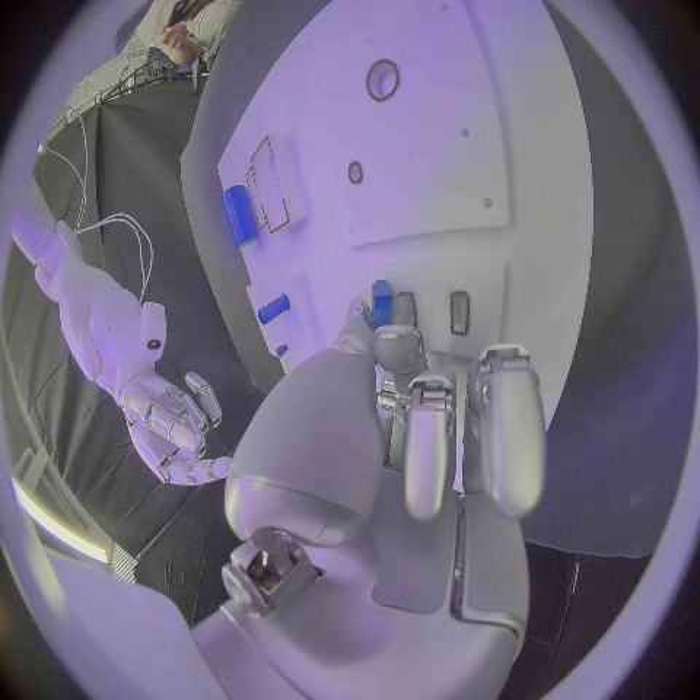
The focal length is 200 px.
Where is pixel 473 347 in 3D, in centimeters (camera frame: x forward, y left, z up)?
(11.7, -7.8, 0.2)

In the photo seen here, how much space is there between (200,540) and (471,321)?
1.075 meters

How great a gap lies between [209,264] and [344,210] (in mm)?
491

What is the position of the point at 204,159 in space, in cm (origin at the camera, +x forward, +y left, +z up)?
(23.4, 26.9, 27.8)

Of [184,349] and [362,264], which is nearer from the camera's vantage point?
[362,264]

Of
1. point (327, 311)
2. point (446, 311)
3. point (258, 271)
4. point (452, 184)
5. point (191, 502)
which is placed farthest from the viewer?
point (191, 502)

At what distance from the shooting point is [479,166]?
0.237 feet

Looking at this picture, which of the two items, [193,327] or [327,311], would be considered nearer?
[327,311]

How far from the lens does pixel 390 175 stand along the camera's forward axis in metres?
0.103

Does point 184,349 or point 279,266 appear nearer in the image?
point 279,266

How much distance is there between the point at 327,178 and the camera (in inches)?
5.27

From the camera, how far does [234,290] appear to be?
1.237ft

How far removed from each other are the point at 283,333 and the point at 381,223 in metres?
0.182

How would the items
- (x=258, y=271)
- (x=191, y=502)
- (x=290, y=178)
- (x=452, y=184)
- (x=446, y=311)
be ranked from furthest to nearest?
(x=191, y=502)
(x=258, y=271)
(x=290, y=178)
(x=446, y=311)
(x=452, y=184)

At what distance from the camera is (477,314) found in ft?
0.352

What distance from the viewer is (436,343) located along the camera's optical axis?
134mm

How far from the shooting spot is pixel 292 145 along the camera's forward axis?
0.140m

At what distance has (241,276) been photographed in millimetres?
323

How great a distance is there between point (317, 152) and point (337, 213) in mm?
47

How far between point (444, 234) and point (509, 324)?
0.060 meters

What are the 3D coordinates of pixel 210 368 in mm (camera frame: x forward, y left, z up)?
(816, 688, -64)

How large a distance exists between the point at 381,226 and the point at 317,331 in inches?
4.98

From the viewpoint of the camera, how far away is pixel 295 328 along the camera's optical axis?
0.234 meters
